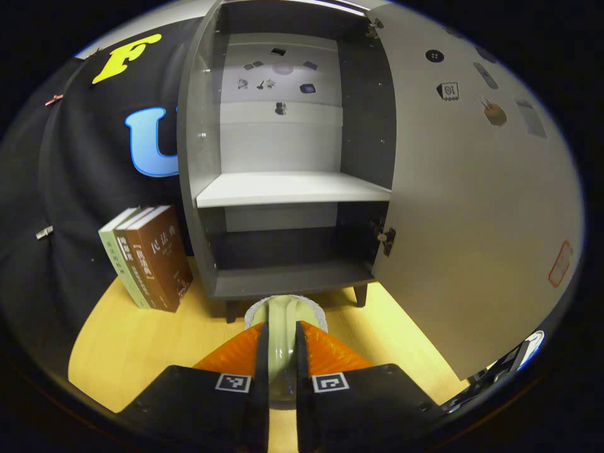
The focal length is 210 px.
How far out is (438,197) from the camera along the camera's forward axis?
0.771ft

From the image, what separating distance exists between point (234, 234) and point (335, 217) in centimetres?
32.8

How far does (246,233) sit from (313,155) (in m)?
0.333

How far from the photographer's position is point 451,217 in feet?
0.706

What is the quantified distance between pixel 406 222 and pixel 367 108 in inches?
12.85

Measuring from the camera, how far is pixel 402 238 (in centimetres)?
31.9

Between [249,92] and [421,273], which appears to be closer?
[421,273]

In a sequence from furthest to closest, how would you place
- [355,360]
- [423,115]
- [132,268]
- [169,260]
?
[169,260], [132,268], [423,115], [355,360]

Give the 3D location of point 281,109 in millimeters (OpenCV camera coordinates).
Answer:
(-49, -382, 483)

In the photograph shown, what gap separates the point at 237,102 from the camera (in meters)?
0.443

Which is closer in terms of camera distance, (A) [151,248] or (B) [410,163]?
(B) [410,163]

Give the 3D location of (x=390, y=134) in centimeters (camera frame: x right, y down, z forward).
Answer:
(18.2, -20.6, 33.7)

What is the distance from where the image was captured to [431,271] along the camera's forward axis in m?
0.251

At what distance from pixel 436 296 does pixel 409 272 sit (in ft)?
0.249

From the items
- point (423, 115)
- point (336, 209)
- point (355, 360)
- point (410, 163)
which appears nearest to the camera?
point (355, 360)

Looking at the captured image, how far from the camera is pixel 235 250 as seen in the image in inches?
19.03

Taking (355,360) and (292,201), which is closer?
(355,360)

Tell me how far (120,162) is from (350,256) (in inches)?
33.00

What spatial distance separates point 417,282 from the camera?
279 millimetres

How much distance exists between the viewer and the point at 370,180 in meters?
0.438

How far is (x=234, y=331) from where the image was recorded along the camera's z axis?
38.7 centimetres

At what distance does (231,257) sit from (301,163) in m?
0.358

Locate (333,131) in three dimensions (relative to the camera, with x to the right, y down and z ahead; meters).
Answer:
(0.104, -0.327, 0.548)
